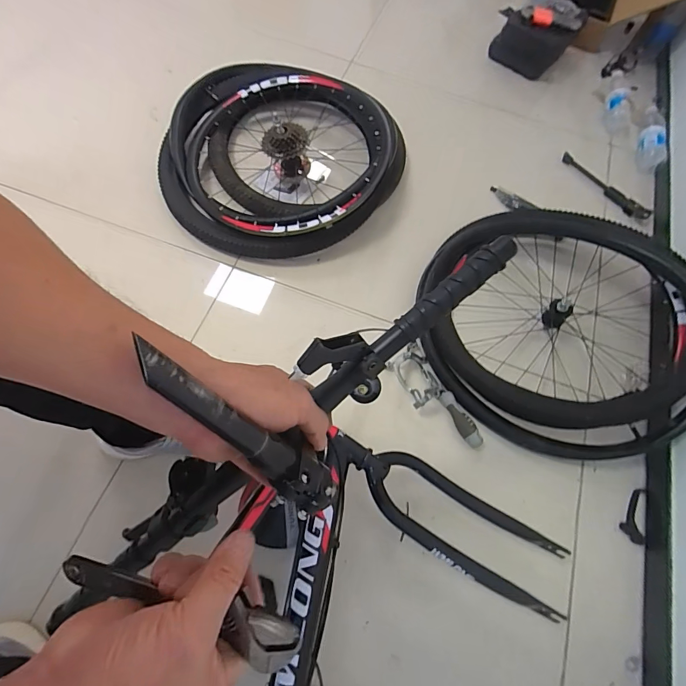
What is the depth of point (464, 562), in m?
0.599
